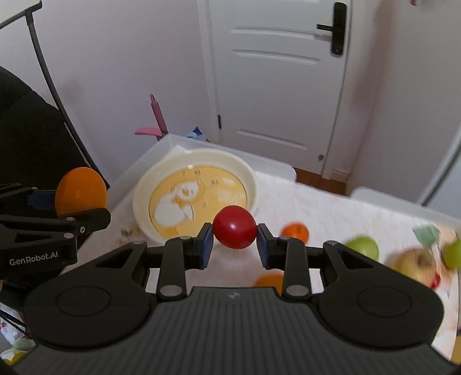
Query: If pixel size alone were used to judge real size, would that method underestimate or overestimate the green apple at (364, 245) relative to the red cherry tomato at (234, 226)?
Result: Underestimate
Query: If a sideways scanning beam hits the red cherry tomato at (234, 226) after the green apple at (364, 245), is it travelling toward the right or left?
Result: Left
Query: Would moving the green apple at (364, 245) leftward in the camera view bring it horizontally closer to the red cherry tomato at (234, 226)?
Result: Yes
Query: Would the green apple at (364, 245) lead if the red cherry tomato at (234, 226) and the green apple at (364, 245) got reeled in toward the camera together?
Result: No
